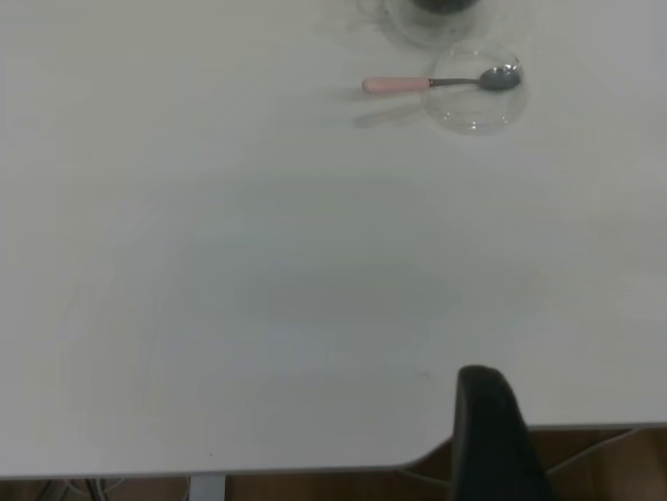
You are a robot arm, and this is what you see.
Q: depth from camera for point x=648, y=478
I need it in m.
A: About 1.052 meters
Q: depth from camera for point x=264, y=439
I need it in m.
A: About 0.441 meters
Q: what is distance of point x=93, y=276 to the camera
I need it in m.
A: About 0.496 meters
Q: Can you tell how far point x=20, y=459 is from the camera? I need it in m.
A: About 0.439 meters
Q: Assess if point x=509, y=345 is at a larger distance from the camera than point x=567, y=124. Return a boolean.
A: False
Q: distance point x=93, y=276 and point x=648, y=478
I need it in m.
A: About 0.931 meters
